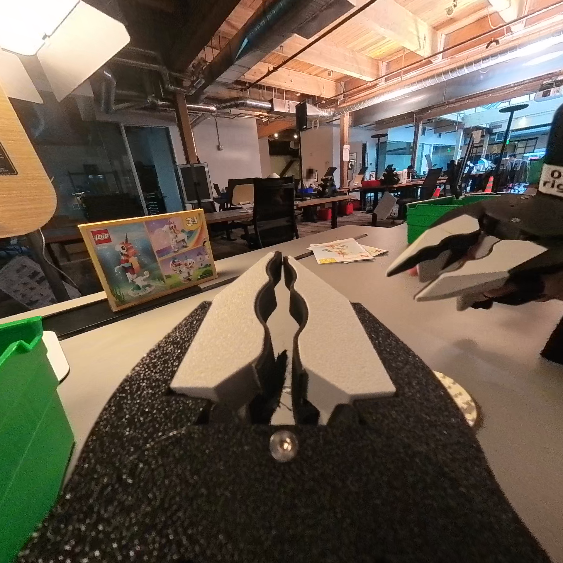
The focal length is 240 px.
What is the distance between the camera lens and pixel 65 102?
3924mm

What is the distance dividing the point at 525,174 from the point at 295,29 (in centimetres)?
516.9

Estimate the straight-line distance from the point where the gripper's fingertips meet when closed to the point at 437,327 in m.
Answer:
0.239

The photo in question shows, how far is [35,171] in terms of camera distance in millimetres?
272

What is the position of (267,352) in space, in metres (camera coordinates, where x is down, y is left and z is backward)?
(0.023, 0.004, -0.075)

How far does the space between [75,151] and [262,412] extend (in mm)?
6330

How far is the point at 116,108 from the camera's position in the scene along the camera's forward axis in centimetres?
432.4

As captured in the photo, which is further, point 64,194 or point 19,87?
point 64,194

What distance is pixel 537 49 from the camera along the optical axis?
3858 mm

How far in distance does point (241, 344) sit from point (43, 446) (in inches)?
6.48

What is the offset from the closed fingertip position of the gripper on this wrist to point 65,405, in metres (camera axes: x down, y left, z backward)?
(0.130, 0.200, -0.066)

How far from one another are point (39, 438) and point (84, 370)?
0.145 meters

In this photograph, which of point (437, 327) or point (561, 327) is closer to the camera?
point (561, 327)

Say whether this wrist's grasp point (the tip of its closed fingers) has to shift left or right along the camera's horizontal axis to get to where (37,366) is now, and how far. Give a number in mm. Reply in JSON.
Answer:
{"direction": "left", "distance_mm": 153}

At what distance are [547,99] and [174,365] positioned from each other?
790.3 cm

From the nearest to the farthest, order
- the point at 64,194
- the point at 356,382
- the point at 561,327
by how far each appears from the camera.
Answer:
the point at 356,382 < the point at 561,327 < the point at 64,194

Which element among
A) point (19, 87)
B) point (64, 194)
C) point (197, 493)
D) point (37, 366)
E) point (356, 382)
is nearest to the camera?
point (197, 493)

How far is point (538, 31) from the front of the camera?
3.730m

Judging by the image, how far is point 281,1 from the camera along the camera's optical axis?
2491 mm

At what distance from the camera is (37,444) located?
136mm

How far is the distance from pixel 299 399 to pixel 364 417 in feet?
0.515

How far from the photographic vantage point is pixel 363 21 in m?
3.542

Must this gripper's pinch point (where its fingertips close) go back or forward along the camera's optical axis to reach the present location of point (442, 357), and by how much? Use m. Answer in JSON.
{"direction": "forward", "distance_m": 0.084}

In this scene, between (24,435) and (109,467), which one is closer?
(109,467)

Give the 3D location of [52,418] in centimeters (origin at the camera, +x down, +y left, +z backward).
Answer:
(9.1, 15.1, -15.6)

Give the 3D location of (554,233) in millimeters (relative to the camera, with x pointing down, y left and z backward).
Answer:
(-38, -212, -184)

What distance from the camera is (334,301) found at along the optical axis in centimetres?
9.7
